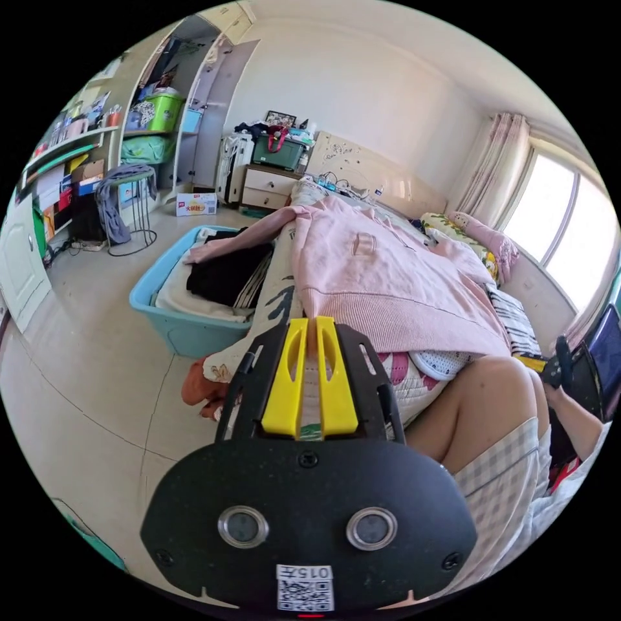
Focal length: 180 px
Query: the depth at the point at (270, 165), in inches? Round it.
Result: ~60 inches
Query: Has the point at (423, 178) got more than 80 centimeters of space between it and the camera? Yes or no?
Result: yes
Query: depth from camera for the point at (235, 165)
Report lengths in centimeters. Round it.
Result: ~137 centimeters
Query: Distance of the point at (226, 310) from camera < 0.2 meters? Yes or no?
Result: no
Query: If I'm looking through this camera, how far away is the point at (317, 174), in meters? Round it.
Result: ~1.79 meters
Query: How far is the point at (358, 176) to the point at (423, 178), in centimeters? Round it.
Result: ~100 centimeters
